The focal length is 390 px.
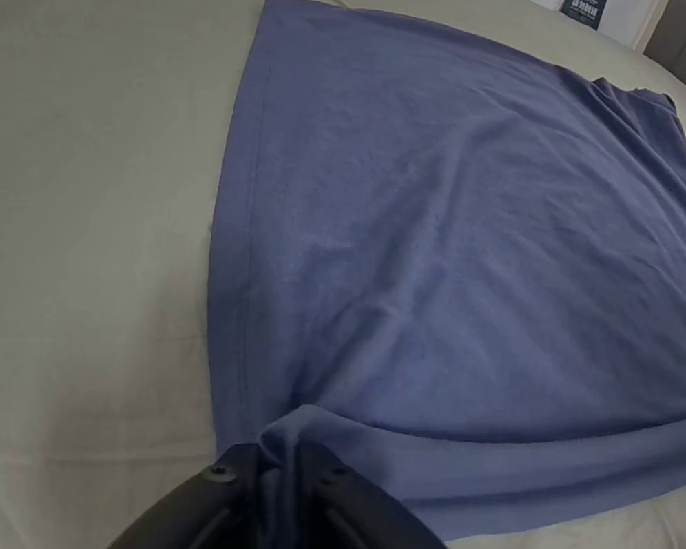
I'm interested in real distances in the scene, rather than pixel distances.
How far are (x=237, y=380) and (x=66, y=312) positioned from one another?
82 mm

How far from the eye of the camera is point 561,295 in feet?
0.701

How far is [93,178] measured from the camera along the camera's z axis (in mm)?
182

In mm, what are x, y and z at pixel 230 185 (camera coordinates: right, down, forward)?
(-59, -48, 198)

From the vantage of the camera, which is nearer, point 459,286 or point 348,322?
point 348,322

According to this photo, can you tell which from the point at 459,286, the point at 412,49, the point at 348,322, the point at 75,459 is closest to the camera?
the point at 75,459

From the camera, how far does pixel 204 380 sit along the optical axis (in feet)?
0.467

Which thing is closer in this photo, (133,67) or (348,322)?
(348,322)

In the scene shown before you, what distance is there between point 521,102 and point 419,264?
25.8 centimetres

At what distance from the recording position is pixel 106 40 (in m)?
0.269

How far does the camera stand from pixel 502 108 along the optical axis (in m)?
0.317

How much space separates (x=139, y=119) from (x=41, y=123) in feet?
0.243

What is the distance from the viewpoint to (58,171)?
0.588ft

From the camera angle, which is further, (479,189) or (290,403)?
(479,189)

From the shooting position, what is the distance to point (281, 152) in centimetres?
22.0

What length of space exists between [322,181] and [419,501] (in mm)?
166

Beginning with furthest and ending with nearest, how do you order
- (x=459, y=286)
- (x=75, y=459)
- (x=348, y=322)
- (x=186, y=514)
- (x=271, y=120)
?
1. (x=271, y=120)
2. (x=459, y=286)
3. (x=348, y=322)
4. (x=75, y=459)
5. (x=186, y=514)

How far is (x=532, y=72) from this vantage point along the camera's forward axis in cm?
38.6

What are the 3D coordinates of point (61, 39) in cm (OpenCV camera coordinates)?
(-26.1, -23.4, 26.5)

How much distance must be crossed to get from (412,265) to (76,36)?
1.221ft

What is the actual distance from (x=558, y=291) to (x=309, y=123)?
0.186 metres

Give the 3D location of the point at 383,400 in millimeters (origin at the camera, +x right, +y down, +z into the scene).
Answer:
(18, 51, 155)

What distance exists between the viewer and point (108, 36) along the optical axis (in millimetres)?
276
